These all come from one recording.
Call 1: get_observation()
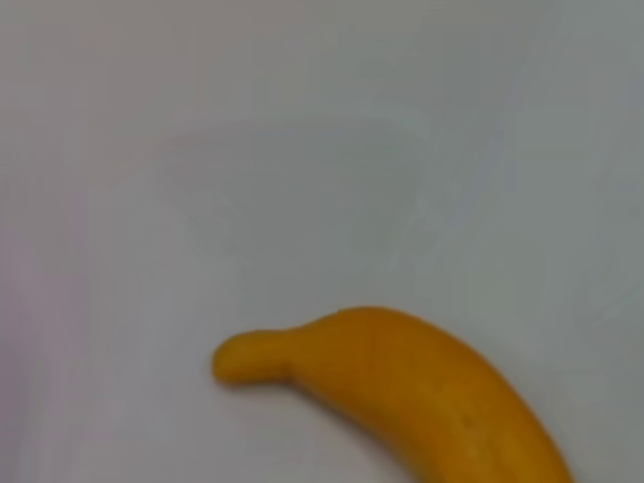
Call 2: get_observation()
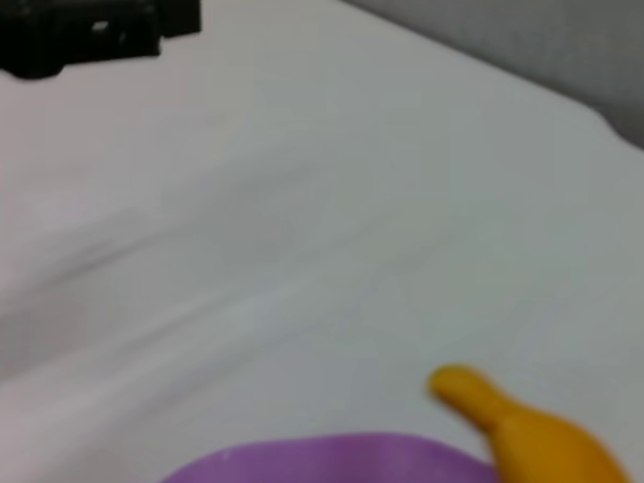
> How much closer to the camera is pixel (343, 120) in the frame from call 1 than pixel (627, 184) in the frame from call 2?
187 mm
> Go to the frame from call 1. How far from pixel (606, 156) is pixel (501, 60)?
69 mm
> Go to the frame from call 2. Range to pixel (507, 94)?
638 mm
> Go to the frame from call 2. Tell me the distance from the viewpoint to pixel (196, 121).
612 mm
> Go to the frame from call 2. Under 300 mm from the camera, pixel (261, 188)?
No
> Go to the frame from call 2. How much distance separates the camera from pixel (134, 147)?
582 mm
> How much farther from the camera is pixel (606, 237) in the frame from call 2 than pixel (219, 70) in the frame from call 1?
120 mm
